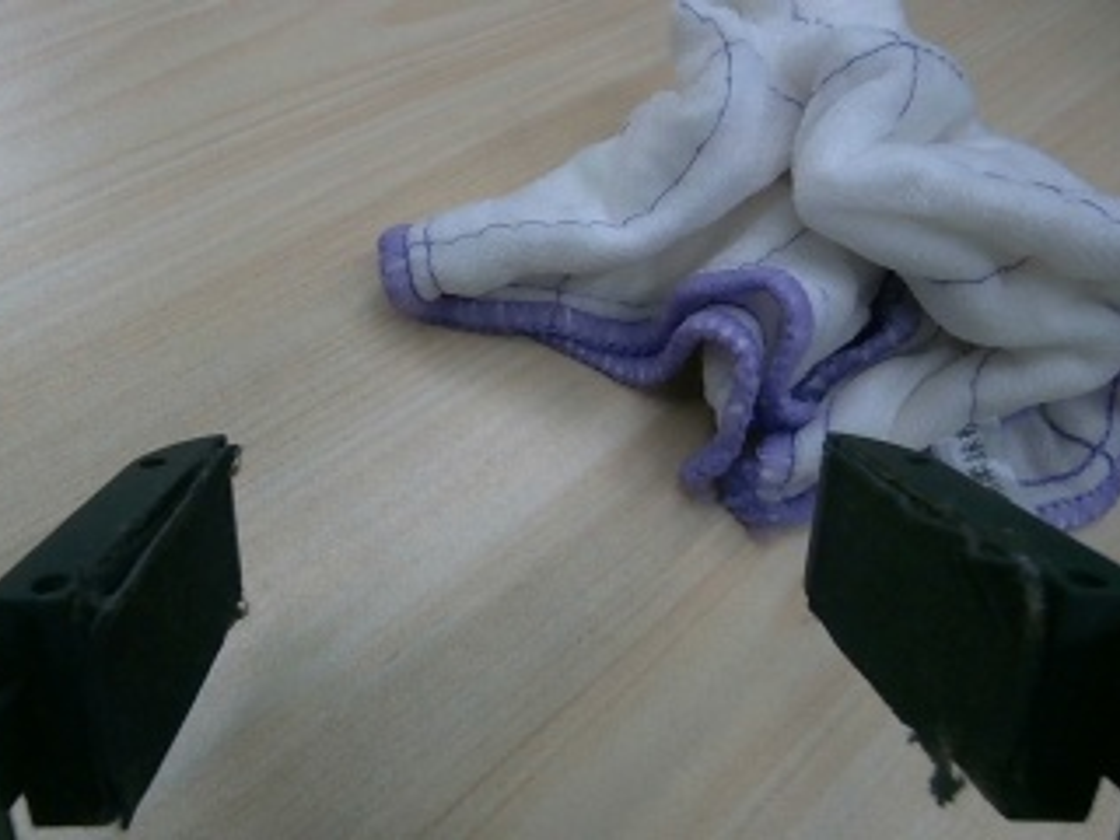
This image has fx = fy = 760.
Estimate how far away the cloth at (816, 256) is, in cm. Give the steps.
Physical size ≈ 8.6 cm
Opposite edges: (681, 477), (942, 54)
Size in the image = sqrt((942 - 681)^2 + (477 - 54)^2) = 497 px
Distance = focal length * physical size / size in the image = 760 * 8.6 / 497 = 13.2 cm
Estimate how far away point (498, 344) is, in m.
0.153
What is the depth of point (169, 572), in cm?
7.3
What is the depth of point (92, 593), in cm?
6.2
